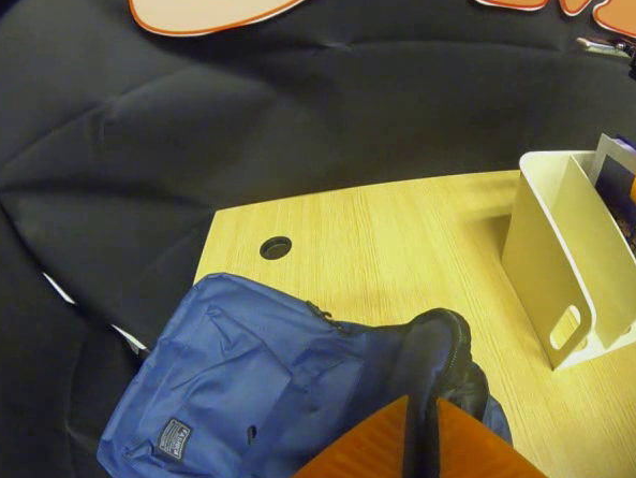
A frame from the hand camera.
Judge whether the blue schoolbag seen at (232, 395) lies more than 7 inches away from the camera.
yes
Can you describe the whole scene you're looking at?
I'm looking down at a light wood-grain table with a blue bag lying on it and a cream file holder standing at the right. Black sheeting hangs behind and beside the table, with some orange-edged cutout shapes at the top. My orange gripper fingers are at the bottom of the view, over the bag.
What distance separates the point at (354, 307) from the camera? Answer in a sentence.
The camera sees the point at (354, 307) at a depth of 19.3 inches.
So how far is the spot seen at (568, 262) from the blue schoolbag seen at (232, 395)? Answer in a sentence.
The spot seen at (568, 262) and the blue schoolbag seen at (232, 395) sit about 15.3 inches from each other.
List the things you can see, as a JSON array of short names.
["blue bag", "light wood-grain table", "cream file holder", "round hole in the table", "black sheeting", "orange-edged cutout shapes", "orange gripper fingers"]
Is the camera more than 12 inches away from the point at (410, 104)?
yes
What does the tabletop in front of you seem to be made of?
Light wood or wood-look laminate
